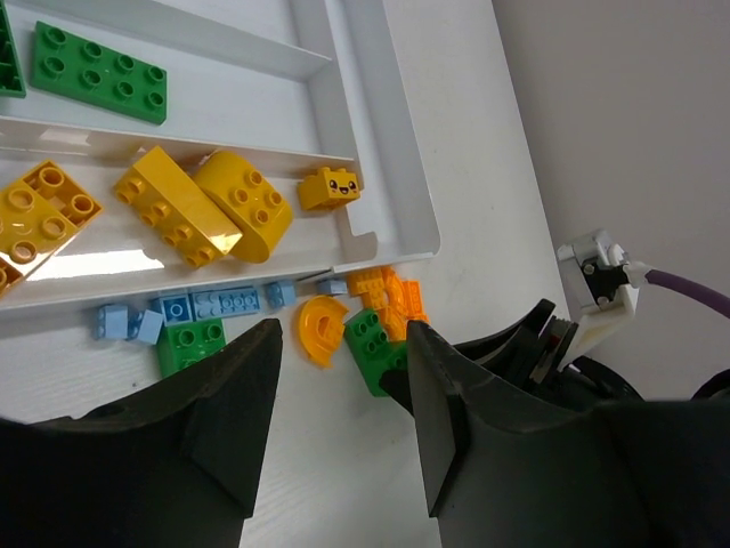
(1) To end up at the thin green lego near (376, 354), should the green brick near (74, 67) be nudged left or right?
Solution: right
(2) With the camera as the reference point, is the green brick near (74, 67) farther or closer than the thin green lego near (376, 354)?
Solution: closer
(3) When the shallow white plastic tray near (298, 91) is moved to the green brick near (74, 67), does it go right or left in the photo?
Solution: left
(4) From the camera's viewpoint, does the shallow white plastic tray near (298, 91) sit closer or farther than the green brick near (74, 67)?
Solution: farther
